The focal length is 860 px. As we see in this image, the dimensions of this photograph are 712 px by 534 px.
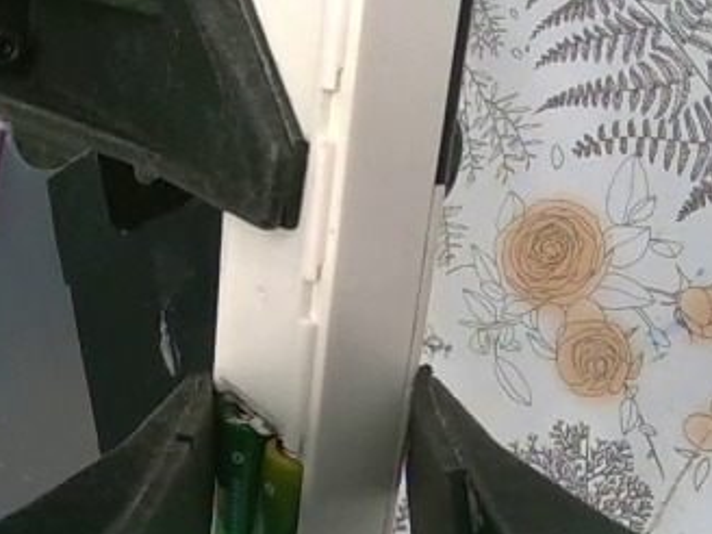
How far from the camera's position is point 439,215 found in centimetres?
12.5

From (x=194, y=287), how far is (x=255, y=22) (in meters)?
0.291

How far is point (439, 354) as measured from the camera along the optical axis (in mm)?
328

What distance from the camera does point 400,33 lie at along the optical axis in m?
0.109

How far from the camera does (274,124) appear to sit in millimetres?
112

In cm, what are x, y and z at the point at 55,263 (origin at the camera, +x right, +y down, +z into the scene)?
(-16.0, -0.2, 44.8)

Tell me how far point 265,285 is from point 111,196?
326 mm

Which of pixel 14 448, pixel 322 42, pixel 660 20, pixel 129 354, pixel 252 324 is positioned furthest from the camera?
pixel 14 448

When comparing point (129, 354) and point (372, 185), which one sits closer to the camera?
point (372, 185)

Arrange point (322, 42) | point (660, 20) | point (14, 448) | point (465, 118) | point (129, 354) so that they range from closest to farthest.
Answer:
point (322, 42) → point (660, 20) → point (465, 118) → point (129, 354) → point (14, 448)

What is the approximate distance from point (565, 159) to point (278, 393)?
0.706 feet

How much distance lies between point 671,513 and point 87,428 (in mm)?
272

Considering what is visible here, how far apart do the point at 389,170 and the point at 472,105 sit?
0.233 metres

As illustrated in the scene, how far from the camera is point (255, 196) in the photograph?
11.5cm

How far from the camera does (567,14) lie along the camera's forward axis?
32.6cm

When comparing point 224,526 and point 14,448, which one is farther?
point 14,448

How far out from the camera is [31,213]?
46.5cm

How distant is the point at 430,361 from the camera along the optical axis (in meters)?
0.328

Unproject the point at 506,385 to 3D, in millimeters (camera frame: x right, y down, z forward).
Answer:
(55, 43, 312)

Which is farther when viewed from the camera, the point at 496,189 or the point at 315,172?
the point at 496,189

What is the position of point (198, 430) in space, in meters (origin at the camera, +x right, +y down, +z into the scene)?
(-0.022, 0.023, 0.117)

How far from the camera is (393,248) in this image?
0.398ft

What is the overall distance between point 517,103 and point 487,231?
5.0 centimetres
